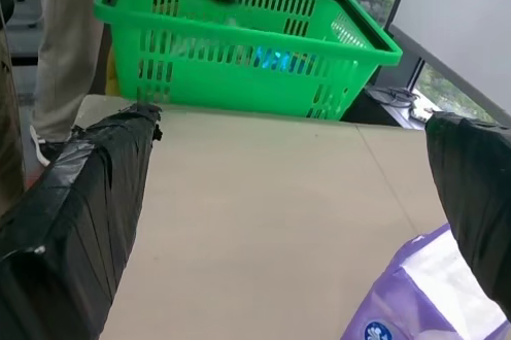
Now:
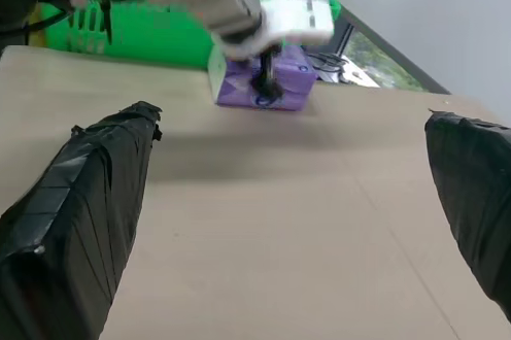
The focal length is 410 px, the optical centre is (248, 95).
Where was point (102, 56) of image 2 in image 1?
[167, 104]
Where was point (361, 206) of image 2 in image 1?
hidden
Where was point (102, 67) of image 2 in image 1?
[167, 115]
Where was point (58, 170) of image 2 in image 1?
on the gripper
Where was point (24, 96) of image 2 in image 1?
hidden
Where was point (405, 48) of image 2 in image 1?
[481, 86]
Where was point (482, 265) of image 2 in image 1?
on the gripper
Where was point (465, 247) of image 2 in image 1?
on the gripper
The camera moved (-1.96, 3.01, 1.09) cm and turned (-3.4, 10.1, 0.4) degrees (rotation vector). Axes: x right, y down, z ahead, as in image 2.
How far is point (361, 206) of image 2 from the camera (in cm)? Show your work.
Match in image 1: hidden, so can't triangulate
Depth by eye ~ 39.9 cm
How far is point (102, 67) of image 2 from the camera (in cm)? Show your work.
Match in image 1: (167, 115)
Lens distortion: small
With the camera's turn undone = (167, 115) rotated by (3.4, -10.1, -0.4) degrees = (89, 92)
Shift in y = 92 - 67 = 25 px
Pixels from centre = 92 - 95 = -3 px
Depth = (focal length * move down - pixels from centre * move ahead) / shift = (410 * 3.01 - (-3) * 1.09) / 25 = (1234.1 - (-3.27)) / 25 = 1237.37 / 25 = 49.5 cm
